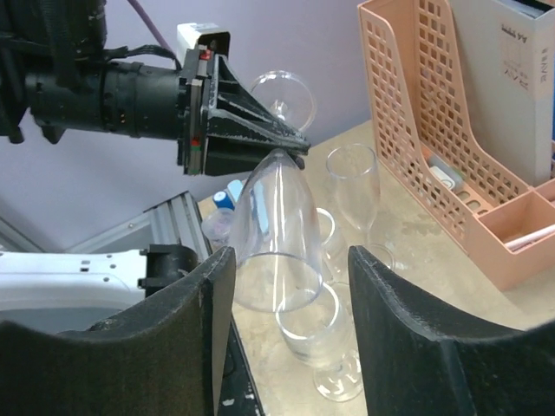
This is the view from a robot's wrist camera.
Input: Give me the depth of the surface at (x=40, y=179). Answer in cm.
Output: Somewhere near 66.3 cm.
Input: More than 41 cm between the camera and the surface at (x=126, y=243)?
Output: Yes.
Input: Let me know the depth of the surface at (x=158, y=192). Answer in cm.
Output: 76.0 cm from the camera.
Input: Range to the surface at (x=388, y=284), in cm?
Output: I'd estimate 9.9 cm.
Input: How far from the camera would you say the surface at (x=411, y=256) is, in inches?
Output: The depth is 21.1 in.
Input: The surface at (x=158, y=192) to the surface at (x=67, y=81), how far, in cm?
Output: That's roughly 50.0 cm.
